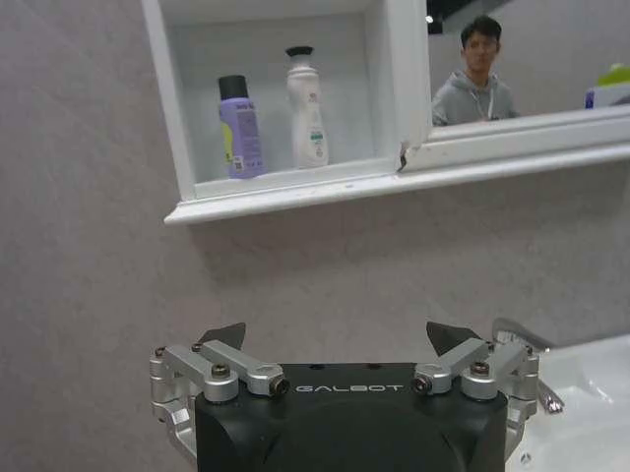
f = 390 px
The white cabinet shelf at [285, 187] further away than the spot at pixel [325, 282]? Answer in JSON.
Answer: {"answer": false}
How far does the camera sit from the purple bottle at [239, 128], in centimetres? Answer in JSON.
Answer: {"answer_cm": 46.7}
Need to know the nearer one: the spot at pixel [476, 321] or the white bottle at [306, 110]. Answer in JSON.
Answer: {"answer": "white bottle at [306, 110]"}
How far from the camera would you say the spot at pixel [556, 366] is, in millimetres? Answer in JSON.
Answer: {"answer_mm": 724}
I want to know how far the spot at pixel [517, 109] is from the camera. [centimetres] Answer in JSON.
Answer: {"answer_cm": 54.4}
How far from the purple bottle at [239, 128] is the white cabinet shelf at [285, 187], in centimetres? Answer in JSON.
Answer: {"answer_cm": 8.9}
